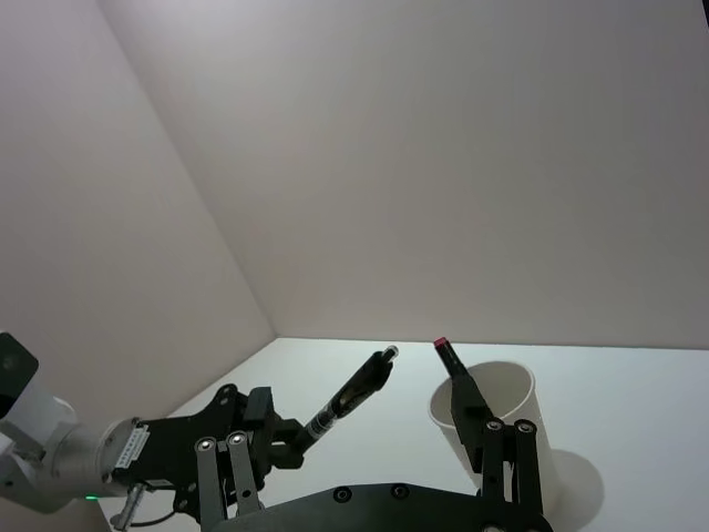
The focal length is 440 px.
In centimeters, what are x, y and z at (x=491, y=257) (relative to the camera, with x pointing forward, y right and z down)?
(62.5, 19.3, -1.2)

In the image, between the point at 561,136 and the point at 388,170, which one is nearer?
the point at 561,136

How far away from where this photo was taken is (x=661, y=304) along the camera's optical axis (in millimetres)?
497

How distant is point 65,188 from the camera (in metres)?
0.78

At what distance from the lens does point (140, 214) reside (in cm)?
87.2

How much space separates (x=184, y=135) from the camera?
911 millimetres

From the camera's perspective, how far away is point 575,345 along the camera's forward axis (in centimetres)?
60.0

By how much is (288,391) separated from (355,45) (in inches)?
22.69

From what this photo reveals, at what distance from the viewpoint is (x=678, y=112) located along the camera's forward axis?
0.42 m

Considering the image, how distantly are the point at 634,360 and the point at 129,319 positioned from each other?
849mm

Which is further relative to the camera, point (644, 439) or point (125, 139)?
point (125, 139)

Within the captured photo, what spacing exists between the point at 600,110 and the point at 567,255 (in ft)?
0.58

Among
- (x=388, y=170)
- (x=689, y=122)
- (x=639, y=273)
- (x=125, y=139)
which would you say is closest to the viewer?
(x=689, y=122)

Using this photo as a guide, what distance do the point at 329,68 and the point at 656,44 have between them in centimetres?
39.6

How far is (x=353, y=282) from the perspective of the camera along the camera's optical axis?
0.82m

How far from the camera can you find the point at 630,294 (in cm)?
51.5

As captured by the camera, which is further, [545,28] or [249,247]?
[249,247]

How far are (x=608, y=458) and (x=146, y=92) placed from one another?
100.6 cm

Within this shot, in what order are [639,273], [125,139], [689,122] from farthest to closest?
[125,139] > [639,273] > [689,122]

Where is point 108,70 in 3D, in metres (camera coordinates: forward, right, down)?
(0.838, -0.483, -0.380)

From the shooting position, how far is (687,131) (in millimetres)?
419

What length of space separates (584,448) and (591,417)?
46mm

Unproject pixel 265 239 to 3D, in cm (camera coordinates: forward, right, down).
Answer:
(91.8, -19.2, -5.5)
